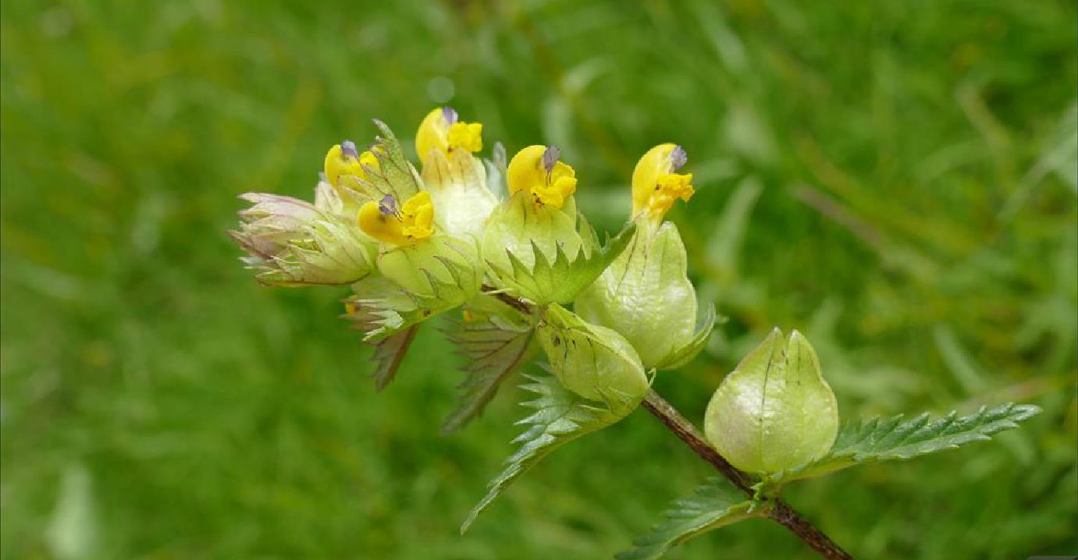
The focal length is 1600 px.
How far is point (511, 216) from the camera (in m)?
0.153
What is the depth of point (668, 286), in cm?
15.5
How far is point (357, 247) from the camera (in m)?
0.155
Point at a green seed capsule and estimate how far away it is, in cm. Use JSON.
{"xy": [773, 409], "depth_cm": 15.0}
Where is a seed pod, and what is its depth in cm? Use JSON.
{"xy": [645, 294], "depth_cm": 15.4}
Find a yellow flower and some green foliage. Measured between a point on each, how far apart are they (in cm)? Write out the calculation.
Yellow flower: at (659, 181), depth ≈ 16.0 cm
Green foliage: at (911, 437), depth ≈ 14.3 cm
Difference across the image ≈ 3.2 cm
Depth difference = 16.0 − 14.3 = 1.7 cm
Straight-line distance = √(difference across the image² + depth difference²) = √(3.2² + 1.7²) = 3.6 cm
